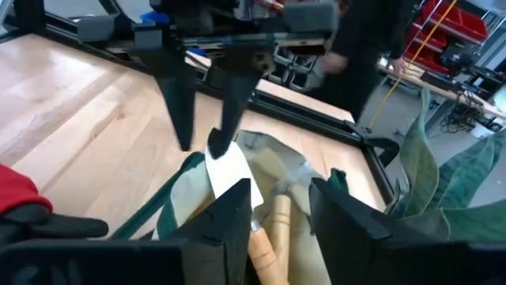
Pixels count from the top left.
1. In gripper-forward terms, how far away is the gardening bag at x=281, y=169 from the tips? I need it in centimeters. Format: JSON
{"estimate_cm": 11.1}
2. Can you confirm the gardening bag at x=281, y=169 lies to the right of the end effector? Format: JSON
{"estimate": true}
